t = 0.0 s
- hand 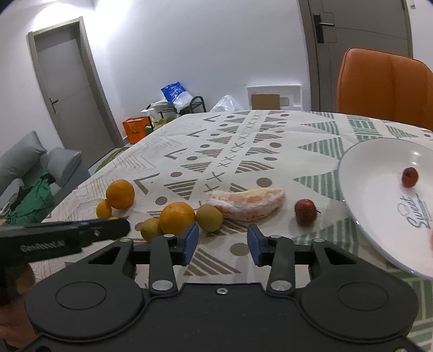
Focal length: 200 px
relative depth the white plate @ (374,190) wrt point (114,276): 0.126 m
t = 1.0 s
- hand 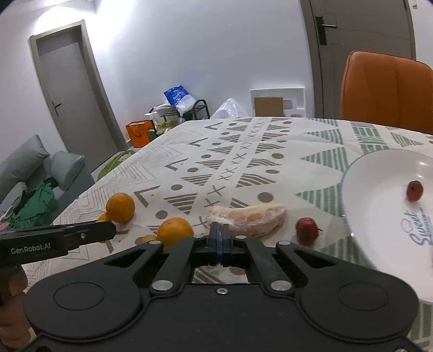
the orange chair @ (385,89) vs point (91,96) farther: point (91,96)
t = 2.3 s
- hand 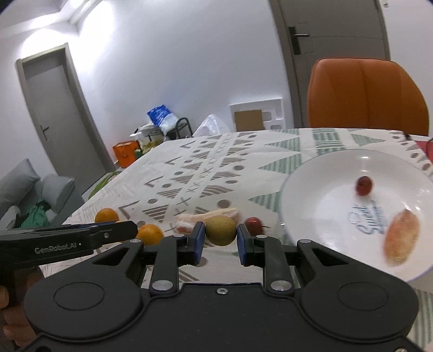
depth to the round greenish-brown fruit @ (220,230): 0.127 m
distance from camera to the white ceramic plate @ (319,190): 0.236 m
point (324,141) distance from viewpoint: 0.358 m
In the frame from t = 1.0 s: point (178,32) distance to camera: 1.518 m
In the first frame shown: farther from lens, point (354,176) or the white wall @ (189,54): the white wall @ (189,54)
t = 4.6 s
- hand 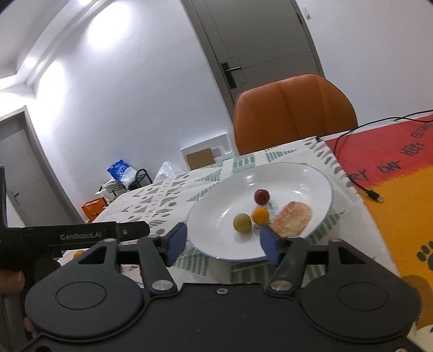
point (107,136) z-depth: 1.919 m
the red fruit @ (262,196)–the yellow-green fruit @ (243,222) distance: 0.065 m
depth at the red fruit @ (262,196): 0.306 m
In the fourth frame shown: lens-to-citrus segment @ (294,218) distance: 0.236 m
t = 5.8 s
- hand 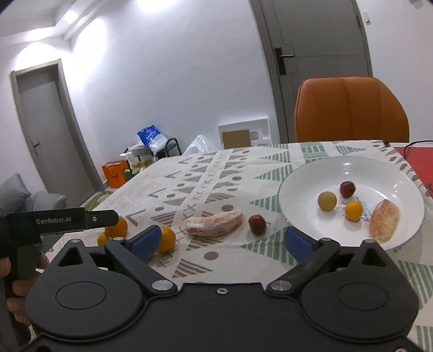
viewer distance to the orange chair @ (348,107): 0.618 m
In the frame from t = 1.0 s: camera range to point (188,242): 0.094 m
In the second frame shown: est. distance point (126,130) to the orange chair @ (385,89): 2.786 m
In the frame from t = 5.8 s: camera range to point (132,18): 1.458 m
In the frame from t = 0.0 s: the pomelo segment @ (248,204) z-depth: 0.198 m
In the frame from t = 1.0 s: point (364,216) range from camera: 0.164 m
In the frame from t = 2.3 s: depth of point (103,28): 1.590 m
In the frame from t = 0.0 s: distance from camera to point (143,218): 0.238 m
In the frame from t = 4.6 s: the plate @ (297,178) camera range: 0.300 m
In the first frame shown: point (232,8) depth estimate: 1.203 m
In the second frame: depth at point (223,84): 1.679 m
